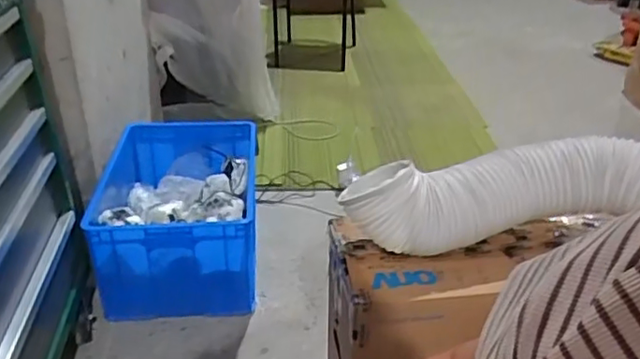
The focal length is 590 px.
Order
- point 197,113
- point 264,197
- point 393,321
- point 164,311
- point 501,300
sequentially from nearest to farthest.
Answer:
point 501,300 → point 393,321 → point 164,311 → point 264,197 → point 197,113

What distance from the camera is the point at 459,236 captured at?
1039 millimetres

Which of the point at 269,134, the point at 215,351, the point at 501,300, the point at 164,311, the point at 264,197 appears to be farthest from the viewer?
the point at 269,134

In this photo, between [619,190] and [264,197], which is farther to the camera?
[264,197]

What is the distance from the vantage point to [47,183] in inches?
52.88

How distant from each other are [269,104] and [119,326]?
5.225ft

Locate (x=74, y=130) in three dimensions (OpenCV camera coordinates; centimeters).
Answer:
(-66.6, -13.3, 160.7)

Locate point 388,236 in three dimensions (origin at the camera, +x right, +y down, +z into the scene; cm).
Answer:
(11.8, 9.9, 101.8)

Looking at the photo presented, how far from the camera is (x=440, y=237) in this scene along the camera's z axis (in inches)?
40.33

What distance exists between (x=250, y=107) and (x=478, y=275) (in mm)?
1994

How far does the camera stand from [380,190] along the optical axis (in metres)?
0.985

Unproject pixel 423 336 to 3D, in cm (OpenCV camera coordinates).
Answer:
(17.7, 26.9, 101.7)

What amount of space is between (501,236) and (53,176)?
0.997 m

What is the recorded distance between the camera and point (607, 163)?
103.0 centimetres

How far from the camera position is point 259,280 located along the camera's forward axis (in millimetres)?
1733

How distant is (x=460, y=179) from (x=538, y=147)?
157mm

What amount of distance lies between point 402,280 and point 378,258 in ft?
0.200

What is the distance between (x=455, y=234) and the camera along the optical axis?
1031 mm

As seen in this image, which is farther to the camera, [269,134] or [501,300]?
[269,134]

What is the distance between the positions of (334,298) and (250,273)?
0.530 metres

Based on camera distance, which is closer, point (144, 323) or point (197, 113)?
point (144, 323)

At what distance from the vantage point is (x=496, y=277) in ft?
3.337

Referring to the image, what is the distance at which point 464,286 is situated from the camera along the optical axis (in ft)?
3.274
